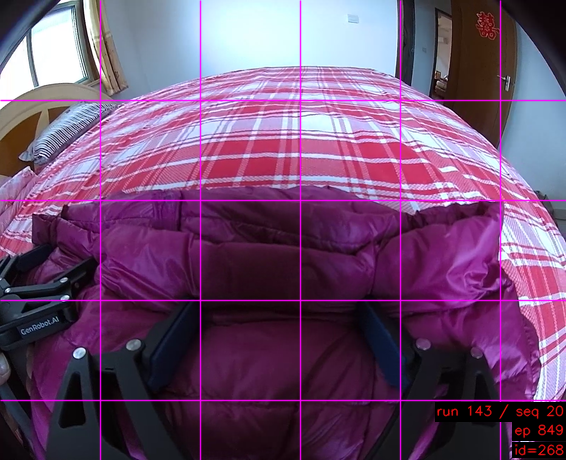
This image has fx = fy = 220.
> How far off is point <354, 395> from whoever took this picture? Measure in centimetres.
I'd estimate 7 cm.
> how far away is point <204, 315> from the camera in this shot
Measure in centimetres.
10 cm, roughly.
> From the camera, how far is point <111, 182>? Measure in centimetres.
Around 24 cm.
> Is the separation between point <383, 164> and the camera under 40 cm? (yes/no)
Yes
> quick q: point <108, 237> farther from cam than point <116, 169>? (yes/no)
No
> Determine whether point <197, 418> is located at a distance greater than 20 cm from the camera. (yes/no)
No
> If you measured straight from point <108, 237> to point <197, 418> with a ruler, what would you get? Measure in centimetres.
Best guess: 12 cm.
